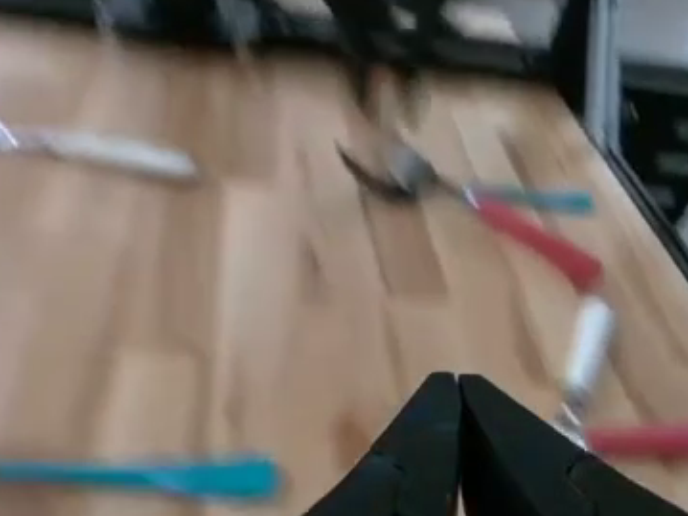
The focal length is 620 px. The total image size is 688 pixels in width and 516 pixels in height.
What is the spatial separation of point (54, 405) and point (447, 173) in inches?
12.14

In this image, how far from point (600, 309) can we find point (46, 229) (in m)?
0.327

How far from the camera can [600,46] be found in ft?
1.817

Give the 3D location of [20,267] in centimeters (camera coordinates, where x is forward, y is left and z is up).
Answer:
(34.0, 16.7, -0.6)

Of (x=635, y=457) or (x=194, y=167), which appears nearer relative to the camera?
(x=635, y=457)

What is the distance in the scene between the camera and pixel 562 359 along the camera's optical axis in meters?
0.341

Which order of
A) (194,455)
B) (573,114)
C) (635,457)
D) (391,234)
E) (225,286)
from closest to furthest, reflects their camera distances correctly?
(194,455), (635,457), (225,286), (391,234), (573,114)

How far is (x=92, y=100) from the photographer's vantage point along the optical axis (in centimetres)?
47.2

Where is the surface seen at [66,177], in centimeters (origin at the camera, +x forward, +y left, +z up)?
(40.3, 16.9, 4.9)

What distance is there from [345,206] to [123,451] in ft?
0.704

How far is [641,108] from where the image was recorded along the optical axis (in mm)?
625

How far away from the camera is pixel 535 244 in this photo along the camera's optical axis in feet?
1.365

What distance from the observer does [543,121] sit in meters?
0.561

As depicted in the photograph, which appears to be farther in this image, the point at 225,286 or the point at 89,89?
the point at 89,89

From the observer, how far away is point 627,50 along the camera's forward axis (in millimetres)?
657

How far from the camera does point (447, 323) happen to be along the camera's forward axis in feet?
1.151

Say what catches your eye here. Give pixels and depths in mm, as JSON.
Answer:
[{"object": "teal fork", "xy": [73, 472], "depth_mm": 256}]
